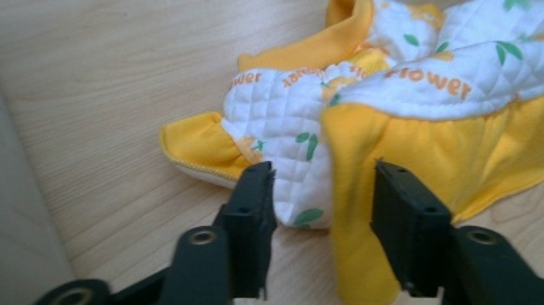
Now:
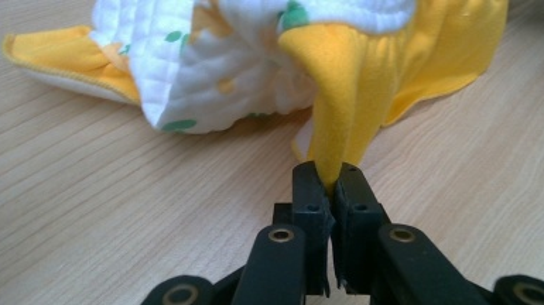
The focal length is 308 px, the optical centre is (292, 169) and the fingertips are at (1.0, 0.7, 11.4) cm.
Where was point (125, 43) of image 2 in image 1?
[256, 138]
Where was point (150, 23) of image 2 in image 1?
[282, 122]
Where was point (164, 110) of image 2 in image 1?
[294, 208]
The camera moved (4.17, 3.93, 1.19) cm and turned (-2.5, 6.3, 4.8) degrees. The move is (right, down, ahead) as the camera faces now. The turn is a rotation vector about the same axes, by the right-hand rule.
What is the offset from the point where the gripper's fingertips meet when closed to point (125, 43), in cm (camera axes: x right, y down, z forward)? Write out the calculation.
Same point in image 1: (256, 138)
Lens distortion: small
Corrected for the turn = (256, 138) rotated by (2.5, -6.3, -4.8) degrees = (218, 128)
Disparity in x = 218 - 125 = 93 px
Pixels from centre = 218 - 292 = -74 px
Depth = (focal length * move right - pixels from centre * move ahead) / disparity = (308 * 4.17 - (-74) * 1.19) / 93 = (1284.36 - (-88.06)) / 93 = 1372.42 / 93 = 14.8 cm
Right of the camera ~ -8.2 cm
Down from the camera ~ -6.1 cm
From the fingertips = (right, down, depth) - fingertips = (-8.2, -6.1, 14.8) - (1.0, 0.7, 11.4) = (-9.2, -6.8, 3.4) cm
Between the fingers? no
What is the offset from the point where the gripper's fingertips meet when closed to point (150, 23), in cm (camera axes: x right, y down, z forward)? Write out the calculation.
Same point in image 1: (282, 122)
Lens distortion: small
Corrected for the turn = (282, 122) rotated by (2.5, -6.3, -4.8) degrees = (243, 110)
Disparity in x = 243 - 150 = 93 px
Pixels from centre = 243 - 292 = -49 px
Depth = (focal length * move right - pixels from centre * move ahead) / disparity = (308 * 4.17 - (-49) * 1.19) / 93 = (1284.36 - (-58.31)) / 93 = 1342.67 / 93 = 14.4 cm
Right of the camera = (x - centre x) * depth / focal length = (150 - 292) * 14.4 / 308 = -6.6 cm
Down from the camera = (y - centre y) * depth / focal length = (23 - 169) * 14.4 / 308 = -6.8 cm
From the fingertips = (right, down, depth) - fingertips = (-6.6, -6.8, 14.4) - (1.0, 0.7, 11.4) = (-7.6, -7.5, 3.0) cm
Between the fingers? no
